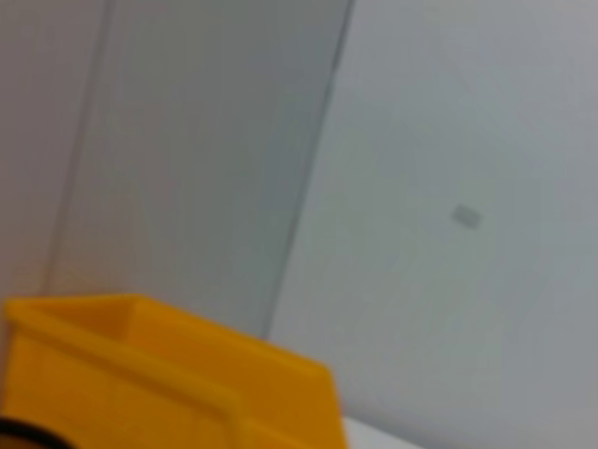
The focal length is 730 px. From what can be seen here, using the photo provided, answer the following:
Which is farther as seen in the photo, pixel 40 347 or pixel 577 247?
pixel 577 247

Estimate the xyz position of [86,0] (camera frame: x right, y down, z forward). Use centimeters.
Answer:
(-14.1, -14.9, 49.6)

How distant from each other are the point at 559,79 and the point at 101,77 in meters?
0.512

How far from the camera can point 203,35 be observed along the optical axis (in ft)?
2.045

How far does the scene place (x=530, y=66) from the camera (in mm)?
814

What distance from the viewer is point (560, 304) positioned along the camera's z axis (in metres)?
0.789

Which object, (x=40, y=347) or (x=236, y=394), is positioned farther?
(x=40, y=347)

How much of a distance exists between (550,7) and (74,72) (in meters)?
0.546

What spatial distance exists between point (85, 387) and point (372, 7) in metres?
0.589

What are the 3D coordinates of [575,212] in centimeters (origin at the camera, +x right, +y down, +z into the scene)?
(30.1, -1.3, 79.0)

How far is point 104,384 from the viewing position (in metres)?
0.458

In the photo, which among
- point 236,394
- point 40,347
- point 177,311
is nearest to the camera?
point 236,394

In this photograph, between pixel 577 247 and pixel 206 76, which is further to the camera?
pixel 577 247

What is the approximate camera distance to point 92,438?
464 millimetres

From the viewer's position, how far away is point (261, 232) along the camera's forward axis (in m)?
0.822

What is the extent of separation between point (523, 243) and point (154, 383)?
50.1 cm

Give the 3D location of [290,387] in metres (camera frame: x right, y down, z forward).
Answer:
(-0.007, 0.122, 0.542)

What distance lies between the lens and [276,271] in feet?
2.926

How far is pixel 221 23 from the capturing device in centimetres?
64.3

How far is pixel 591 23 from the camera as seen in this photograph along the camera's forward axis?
2.612ft

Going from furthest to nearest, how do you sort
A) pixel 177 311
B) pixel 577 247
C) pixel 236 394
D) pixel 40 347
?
pixel 577 247 → pixel 177 311 → pixel 40 347 → pixel 236 394

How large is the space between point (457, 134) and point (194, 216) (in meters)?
0.332

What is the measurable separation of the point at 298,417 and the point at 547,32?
0.525 meters
